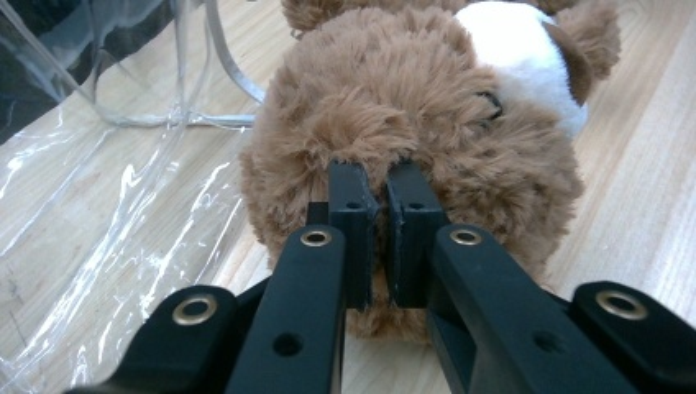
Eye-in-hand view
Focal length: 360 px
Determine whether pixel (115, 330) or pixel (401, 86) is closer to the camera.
Pixel (401, 86)
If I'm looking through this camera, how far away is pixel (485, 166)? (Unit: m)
0.105 m
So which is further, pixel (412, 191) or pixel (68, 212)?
Pixel (68, 212)
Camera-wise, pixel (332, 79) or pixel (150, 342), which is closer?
Pixel (150, 342)
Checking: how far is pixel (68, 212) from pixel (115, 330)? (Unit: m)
0.135 m
